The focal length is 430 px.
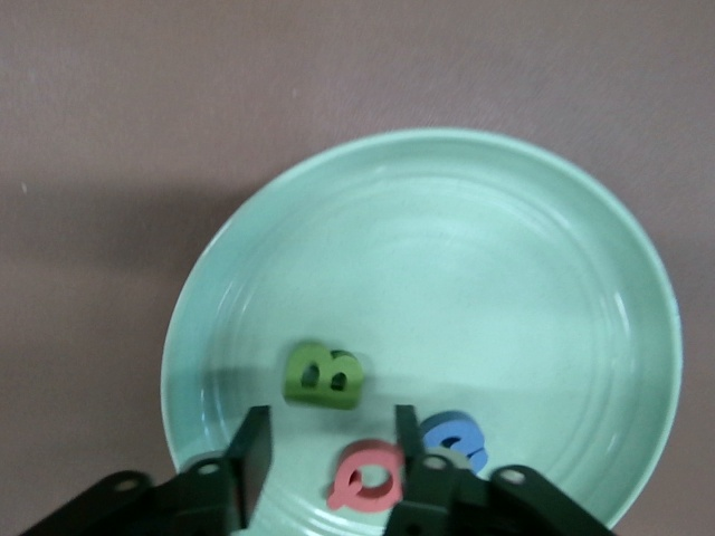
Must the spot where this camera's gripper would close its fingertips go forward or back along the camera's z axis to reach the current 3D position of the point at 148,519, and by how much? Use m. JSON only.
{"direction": "back", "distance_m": 0.061}

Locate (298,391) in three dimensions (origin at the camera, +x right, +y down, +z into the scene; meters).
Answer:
(-0.024, 0.048, 0.172)

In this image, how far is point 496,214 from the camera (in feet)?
0.56

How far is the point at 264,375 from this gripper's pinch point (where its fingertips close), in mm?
36

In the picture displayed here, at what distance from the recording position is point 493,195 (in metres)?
0.17

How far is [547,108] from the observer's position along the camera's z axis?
17.0cm

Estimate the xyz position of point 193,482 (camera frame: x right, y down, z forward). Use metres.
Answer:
(-0.042, 0.054, 0.109)

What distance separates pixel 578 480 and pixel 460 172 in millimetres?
145

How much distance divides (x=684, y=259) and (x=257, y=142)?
186 mm

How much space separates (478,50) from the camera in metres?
0.16

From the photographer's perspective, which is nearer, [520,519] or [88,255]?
[520,519]

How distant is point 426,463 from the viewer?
0.11m

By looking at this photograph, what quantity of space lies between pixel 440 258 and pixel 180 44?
0.13 m

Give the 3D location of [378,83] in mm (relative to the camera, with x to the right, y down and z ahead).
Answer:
(7, -71, 164)

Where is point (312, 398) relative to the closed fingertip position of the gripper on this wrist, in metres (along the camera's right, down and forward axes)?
(-0.008, -0.008, 0.009)

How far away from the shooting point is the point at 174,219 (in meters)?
0.17

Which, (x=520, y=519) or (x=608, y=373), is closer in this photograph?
(x=520, y=519)

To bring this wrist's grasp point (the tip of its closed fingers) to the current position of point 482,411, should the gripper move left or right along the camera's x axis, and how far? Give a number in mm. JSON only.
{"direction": "right", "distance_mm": 64}

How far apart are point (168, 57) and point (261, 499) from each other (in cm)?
18.0

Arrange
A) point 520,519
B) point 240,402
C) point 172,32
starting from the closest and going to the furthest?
point 520,519 < point 172,32 < point 240,402

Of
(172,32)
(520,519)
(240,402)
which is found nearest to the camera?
(520,519)

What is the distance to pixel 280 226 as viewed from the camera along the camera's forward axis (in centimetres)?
15.9

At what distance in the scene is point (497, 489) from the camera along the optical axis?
10.3cm

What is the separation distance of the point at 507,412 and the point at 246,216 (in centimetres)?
13.9

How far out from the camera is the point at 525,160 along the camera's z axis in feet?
0.49

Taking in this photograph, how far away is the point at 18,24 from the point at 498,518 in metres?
0.22

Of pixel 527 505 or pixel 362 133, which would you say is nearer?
pixel 527 505
